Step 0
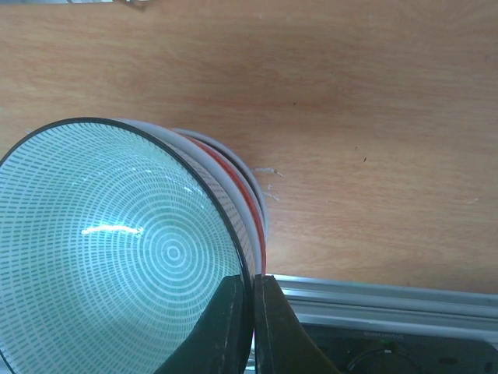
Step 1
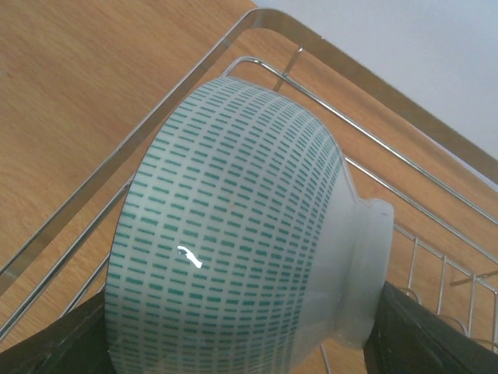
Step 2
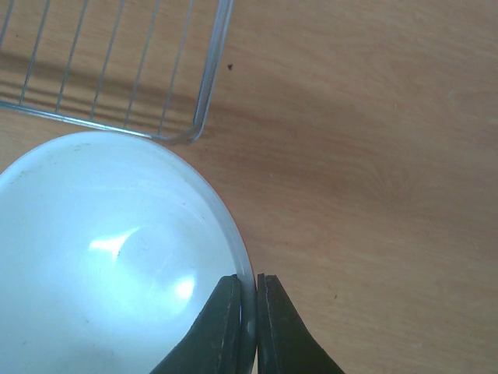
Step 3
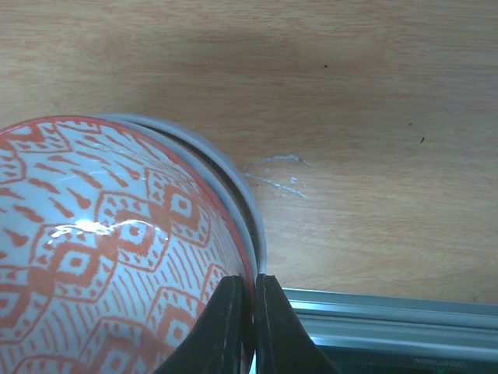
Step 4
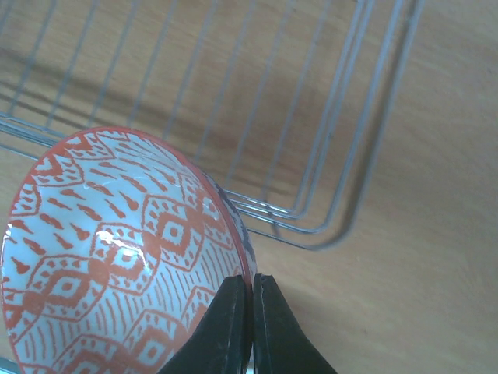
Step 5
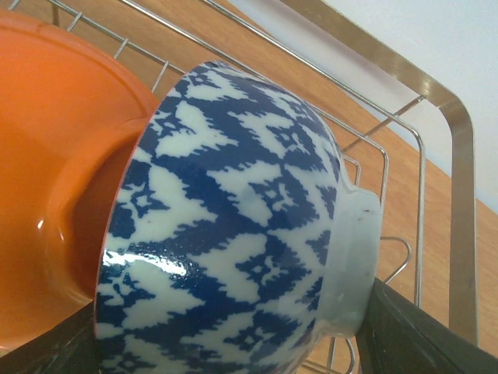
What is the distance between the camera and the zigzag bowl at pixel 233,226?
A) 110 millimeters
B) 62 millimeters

B)

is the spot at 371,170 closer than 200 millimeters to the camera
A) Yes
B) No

B)

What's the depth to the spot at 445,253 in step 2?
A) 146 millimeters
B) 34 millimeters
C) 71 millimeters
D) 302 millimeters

D)

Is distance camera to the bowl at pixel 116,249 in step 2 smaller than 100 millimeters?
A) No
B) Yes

A)

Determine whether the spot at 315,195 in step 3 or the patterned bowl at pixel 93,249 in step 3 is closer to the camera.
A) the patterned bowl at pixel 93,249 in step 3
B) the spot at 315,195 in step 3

A)

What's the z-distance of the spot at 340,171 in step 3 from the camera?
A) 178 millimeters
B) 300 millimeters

A)

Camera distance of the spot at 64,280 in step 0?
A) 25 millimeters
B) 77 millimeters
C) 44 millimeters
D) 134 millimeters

D)

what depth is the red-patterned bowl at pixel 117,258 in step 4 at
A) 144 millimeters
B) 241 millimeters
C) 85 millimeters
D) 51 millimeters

A)

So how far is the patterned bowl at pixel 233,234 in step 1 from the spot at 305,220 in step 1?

18 millimeters

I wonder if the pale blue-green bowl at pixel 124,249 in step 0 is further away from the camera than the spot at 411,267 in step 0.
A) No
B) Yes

A)

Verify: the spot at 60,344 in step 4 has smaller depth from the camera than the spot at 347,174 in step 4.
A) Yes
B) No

A)

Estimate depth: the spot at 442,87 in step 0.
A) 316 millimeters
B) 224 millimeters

B)

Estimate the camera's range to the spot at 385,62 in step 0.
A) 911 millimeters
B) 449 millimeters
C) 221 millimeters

C)

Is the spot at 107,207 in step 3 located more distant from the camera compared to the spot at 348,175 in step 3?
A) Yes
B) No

B)

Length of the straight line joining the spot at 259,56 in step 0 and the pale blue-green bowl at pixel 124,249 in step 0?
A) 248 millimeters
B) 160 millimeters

B)

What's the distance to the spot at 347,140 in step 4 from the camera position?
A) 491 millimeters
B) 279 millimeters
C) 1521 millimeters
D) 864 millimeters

B)

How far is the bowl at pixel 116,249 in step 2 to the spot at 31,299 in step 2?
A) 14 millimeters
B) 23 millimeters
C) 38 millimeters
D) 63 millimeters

C)

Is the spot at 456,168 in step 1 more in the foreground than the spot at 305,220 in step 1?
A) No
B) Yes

A)

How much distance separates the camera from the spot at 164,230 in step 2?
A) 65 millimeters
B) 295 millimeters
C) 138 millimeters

C)

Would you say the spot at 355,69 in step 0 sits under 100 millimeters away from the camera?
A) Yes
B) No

B)

